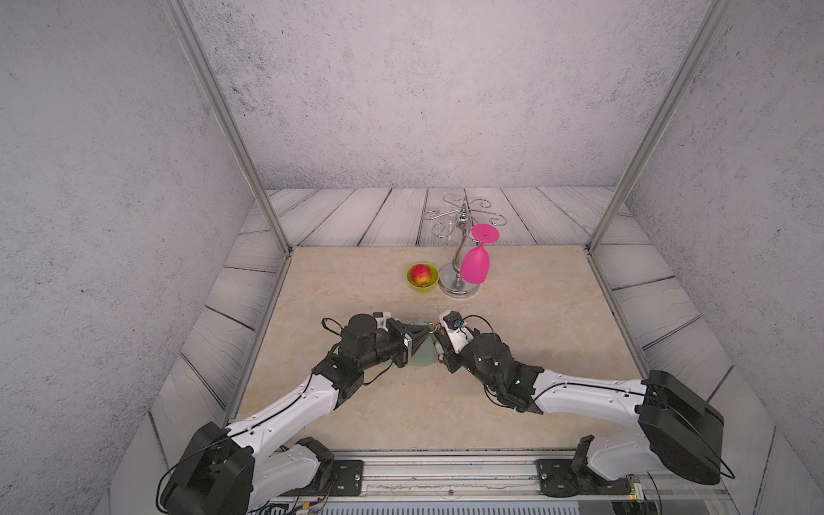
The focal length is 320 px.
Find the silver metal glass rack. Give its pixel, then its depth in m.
(462, 210), 0.906 m
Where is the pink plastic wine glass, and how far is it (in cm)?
(476, 262), 91.1 cm
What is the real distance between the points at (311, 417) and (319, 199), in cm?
77.2
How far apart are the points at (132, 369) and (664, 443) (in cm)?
88.2
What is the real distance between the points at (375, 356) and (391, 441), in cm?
27.5
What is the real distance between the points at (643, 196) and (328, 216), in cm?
103.5
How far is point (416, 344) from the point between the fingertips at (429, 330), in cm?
6.0
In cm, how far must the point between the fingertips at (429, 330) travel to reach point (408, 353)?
8.8
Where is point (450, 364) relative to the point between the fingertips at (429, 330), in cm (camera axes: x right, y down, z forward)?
4.5, 6.5, -6.0
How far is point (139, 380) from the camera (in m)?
0.627
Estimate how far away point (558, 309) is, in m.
1.056
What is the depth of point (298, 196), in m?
1.104
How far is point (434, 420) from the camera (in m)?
0.835
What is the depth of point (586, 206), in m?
1.137
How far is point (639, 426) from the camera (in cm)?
43.8
